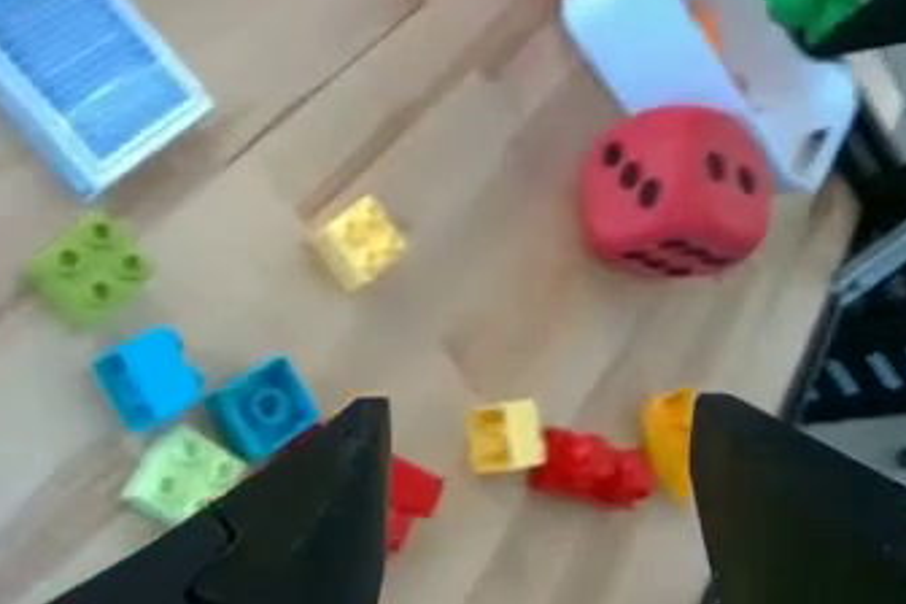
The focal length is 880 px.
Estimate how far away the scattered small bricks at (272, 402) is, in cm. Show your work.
True span ≈ 4.0 cm
Opposite edges: (220, 438), (305, 381)
Apparent span = √((305 - 220)² + (438 - 381)²) = 102 px
Depth = focal length × true span / apparent span = 880 × 4.0 / 102 = 34.5 cm
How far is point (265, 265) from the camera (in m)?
0.389
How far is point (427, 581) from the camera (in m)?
0.403
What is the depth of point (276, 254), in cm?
39.3
